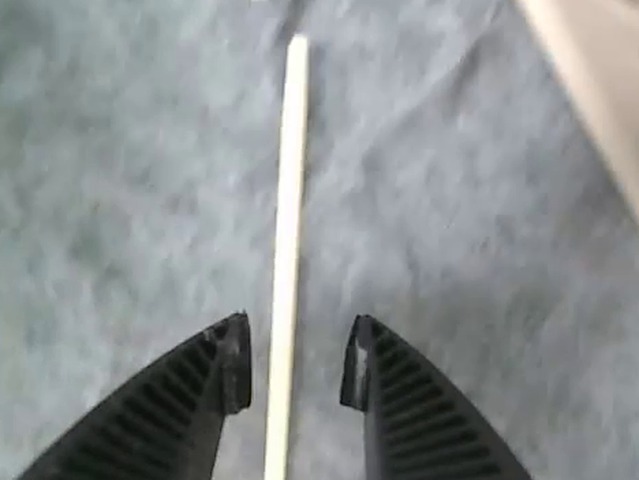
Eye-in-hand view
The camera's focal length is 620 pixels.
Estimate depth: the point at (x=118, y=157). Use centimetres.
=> around 15.6 cm
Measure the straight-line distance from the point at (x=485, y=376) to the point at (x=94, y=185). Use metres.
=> around 0.122 m
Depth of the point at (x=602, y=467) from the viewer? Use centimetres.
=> around 19.6 cm
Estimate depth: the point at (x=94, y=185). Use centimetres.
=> around 15.7 cm
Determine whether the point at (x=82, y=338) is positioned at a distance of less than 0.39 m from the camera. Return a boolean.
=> true
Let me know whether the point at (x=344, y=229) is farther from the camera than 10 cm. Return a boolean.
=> true
